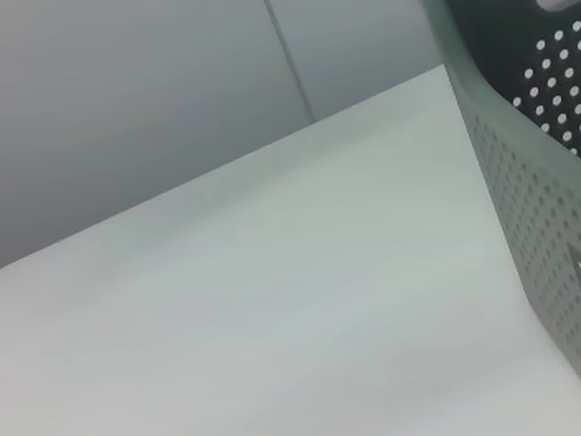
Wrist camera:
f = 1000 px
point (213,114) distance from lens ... 85.2 centimeters
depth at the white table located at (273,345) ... 54.4 centimeters
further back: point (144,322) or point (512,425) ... point (144,322)
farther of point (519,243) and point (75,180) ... point (75,180)
